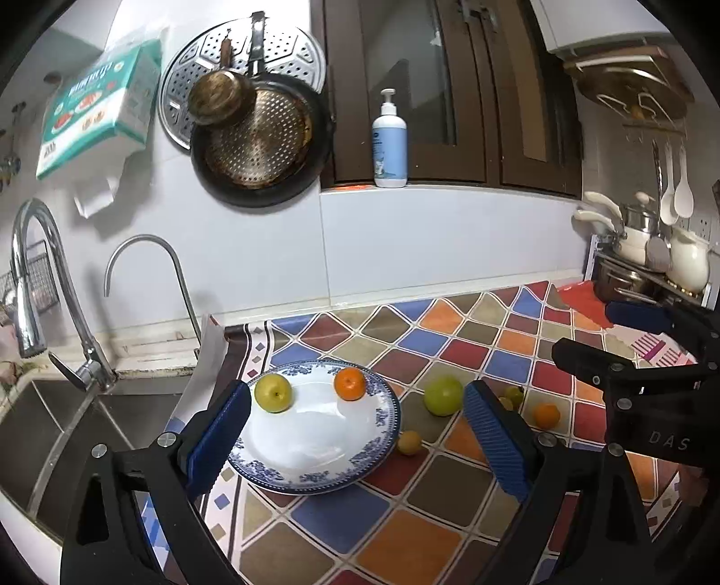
Q: Which is further off, the orange at pixel (348, 382) or the soap bottle at pixel (388, 128)?
A: The soap bottle.
Q: Does the width of the orange at pixel (348, 382) exceed 2.7 inches? Return a boolean.
A: False
Q: How far into the scene is the blue-and-white plate at pixel (318, 445), counting from the camera? (in inches) A rough figure will do.
A: 11 inches.
Q: Distance from camera: which is greater, the small yellow fruit at pixel (411, 441) or the yellow-green fruit at pixel (273, 390)?
A: The yellow-green fruit.
